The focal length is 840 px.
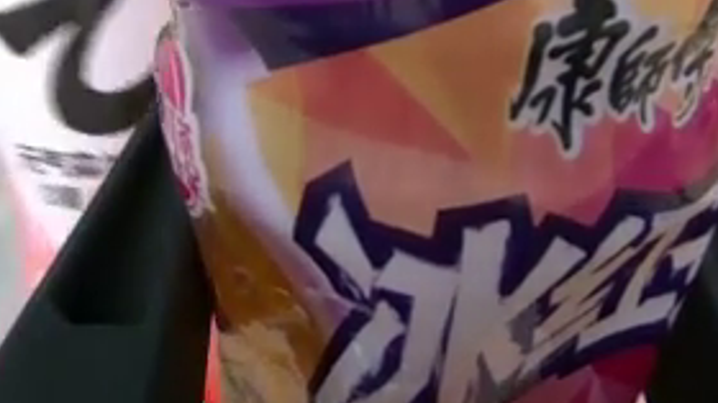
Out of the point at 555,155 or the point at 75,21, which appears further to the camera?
the point at 75,21

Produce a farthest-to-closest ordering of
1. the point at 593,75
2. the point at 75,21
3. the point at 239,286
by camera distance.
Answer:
the point at 75,21 → the point at 239,286 → the point at 593,75

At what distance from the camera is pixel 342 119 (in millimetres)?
66

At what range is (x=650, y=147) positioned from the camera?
0.232 feet

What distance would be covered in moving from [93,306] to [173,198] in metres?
0.02

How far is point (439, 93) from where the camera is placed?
6.4 centimetres

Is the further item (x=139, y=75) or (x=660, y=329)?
(x=139, y=75)

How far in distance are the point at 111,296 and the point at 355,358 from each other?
27 millimetres

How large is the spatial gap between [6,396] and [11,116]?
0.10 meters

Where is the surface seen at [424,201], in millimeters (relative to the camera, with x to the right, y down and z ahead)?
(5, 0, 69)

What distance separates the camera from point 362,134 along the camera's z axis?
66 millimetres

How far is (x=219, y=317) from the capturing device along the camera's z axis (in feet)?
0.31

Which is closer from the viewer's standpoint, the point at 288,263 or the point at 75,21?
the point at 288,263

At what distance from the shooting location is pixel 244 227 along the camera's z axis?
7.7cm

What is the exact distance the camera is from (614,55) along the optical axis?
0.06 metres

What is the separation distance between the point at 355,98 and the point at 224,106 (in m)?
0.01

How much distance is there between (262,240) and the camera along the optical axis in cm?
7.6

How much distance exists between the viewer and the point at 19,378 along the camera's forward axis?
0.08 metres

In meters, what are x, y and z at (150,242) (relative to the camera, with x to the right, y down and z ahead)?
(-0.023, 0.004, 0.094)

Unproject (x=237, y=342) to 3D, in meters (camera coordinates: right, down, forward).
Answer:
(-0.013, 0.015, 0.093)

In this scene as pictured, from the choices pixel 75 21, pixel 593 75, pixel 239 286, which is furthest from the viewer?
pixel 75 21
